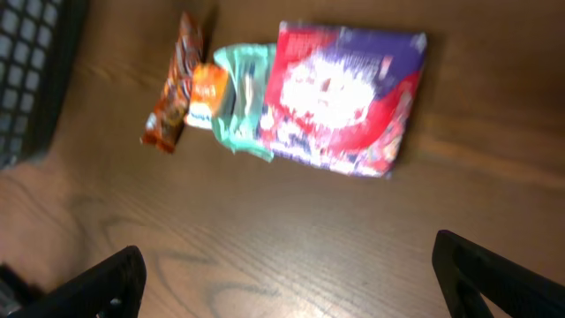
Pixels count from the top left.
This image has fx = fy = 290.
Measured from the fingertips, the packet located at <163, 124> is 0.305 m away.
